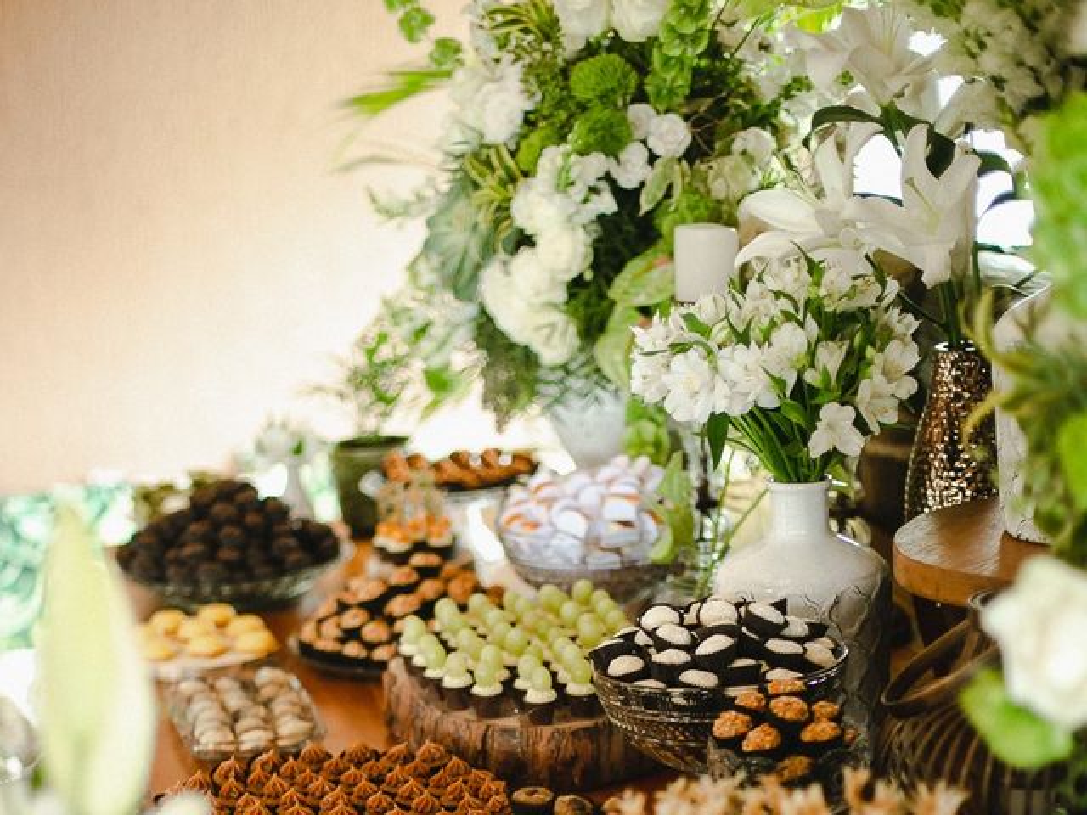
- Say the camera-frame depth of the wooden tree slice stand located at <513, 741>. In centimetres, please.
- 229 cm.
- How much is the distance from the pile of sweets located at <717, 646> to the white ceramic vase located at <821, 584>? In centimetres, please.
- 19 cm.
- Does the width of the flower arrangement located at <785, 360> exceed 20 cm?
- Yes.
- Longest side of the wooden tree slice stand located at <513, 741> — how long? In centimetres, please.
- 29 cm.
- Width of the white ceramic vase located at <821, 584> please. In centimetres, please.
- 15 cm.
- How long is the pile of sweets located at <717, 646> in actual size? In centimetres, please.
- 23 cm.
